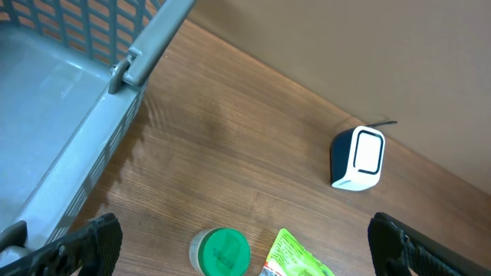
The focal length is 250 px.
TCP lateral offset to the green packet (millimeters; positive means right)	75
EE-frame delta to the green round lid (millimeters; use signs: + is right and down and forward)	-27, 200, 152
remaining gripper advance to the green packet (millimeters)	211
